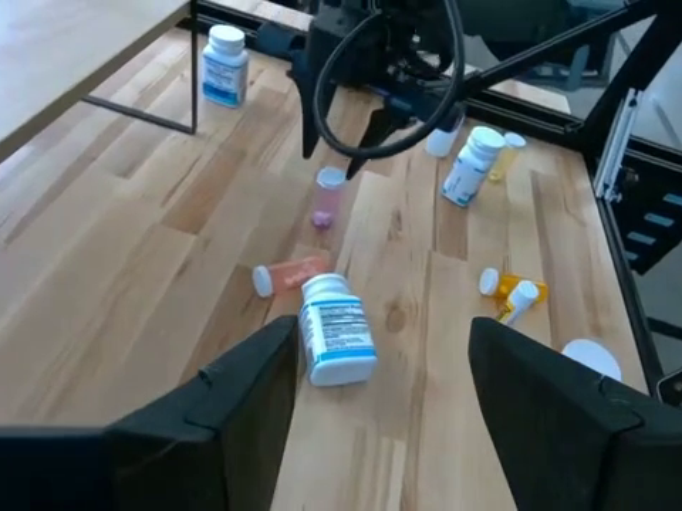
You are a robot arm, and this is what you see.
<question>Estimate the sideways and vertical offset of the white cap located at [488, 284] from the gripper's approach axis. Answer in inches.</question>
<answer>4.9 inches to the right and 4.9 inches down</answer>
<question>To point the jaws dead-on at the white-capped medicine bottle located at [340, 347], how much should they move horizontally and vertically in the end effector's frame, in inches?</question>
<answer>0.7 inches to the left and 4.8 inches down</answer>
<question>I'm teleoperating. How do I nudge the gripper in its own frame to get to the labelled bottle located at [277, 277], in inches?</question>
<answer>3.0 inches to the left, 3.9 inches down and 10.9 inches forward</answer>
